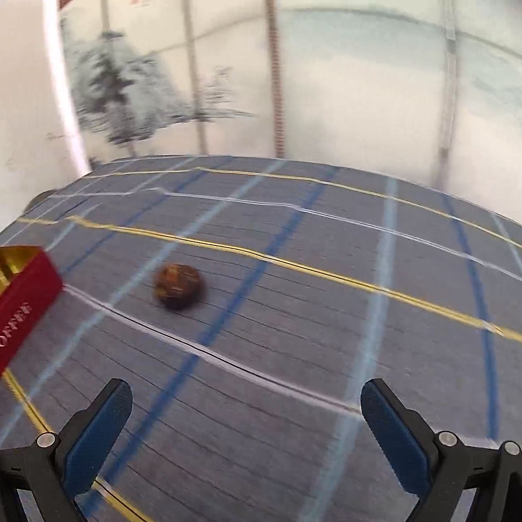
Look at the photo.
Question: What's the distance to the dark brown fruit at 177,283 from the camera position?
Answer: The dark brown fruit at 177,283 sits about 7.8 inches away.

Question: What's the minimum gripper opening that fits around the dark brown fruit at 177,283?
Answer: I'd put it at 1.5 inches.

